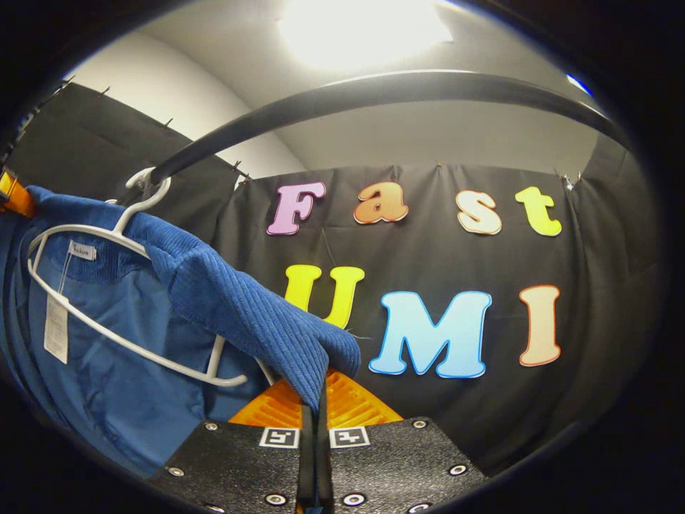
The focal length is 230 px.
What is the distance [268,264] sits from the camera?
938mm

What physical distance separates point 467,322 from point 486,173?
0.749 meters

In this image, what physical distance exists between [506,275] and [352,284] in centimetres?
53.0

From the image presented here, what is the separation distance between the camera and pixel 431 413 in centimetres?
46.4

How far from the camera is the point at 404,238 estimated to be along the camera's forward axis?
79.8 cm

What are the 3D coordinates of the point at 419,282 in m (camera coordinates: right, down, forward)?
(0.247, 0.089, 0.693)

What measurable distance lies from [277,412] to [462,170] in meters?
1.126

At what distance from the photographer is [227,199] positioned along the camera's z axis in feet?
4.274

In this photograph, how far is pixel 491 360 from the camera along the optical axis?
1.620 ft

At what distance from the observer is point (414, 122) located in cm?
177.8

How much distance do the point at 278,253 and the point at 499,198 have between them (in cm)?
97.9

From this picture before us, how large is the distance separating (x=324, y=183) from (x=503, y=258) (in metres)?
0.869

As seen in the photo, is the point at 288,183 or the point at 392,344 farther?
the point at 288,183

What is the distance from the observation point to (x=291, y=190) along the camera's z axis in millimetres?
1116

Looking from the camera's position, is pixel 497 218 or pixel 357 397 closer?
pixel 357 397

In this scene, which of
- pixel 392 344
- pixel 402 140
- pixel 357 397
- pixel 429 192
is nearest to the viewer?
pixel 357 397

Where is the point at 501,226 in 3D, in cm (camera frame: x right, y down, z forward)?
(59.0, -12.8, 69.3)

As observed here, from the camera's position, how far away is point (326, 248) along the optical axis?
0.884 m

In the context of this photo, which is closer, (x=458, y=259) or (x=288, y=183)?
(x=458, y=259)

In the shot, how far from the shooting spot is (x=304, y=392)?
9.0 centimetres

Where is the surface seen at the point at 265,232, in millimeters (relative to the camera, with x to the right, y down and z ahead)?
(-364, -135, 1042)

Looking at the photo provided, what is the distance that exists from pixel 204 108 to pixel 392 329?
246.3 cm

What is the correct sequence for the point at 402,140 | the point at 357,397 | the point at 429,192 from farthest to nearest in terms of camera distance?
the point at 402,140, the point at 429,192, the point at 357,397
